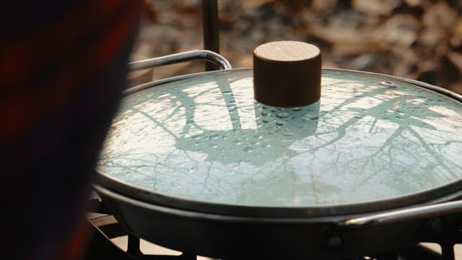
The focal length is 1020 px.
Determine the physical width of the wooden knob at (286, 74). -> About 4.2 cm.
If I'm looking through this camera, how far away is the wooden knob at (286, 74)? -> About 63.8 cm.
